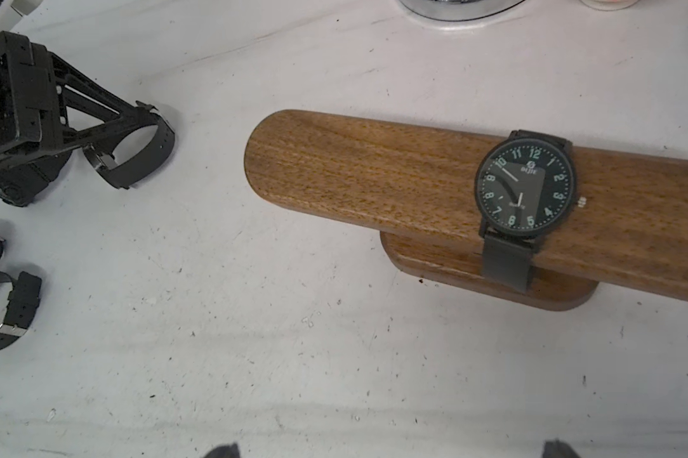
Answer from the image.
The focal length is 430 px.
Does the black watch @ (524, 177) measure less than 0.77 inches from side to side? no
